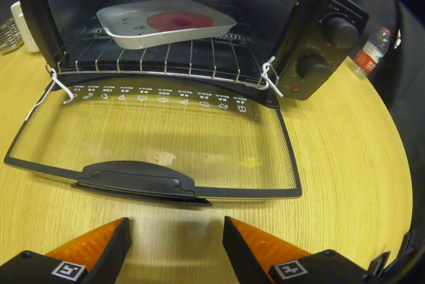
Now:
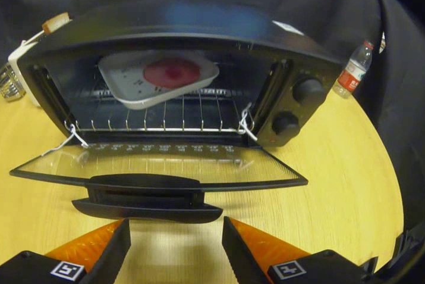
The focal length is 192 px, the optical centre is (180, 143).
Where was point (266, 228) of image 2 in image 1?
[287, 210]
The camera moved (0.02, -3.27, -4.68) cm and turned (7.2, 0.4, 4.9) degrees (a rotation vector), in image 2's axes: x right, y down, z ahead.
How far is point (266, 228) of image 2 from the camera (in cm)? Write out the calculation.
In image 1: (287, 210)
Lens distortion: too large to triangulate
Depth by eye ≈ 16.6 cm
